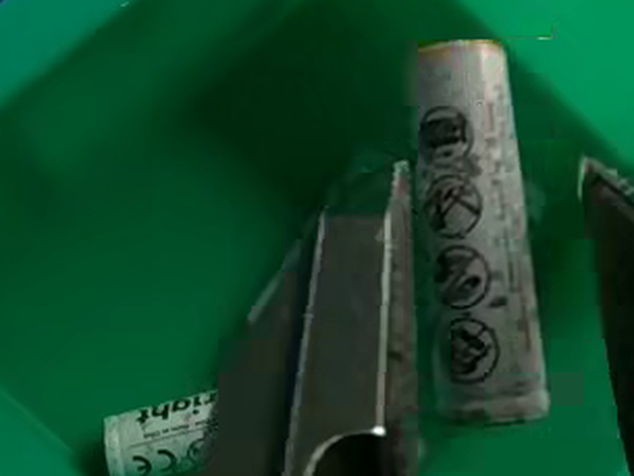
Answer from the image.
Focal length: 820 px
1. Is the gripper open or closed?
The gripper is open.
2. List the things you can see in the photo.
Two cylindrical batteries, gripper jaws, a green surface
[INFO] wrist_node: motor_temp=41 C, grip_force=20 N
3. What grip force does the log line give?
20 N
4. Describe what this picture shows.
A gripper's two dark jaws are open on either side of a light grey cylinder with round black symbols, with another printed cylinder partly hidden at the lower left, all against a green background.
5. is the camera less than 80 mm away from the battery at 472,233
no
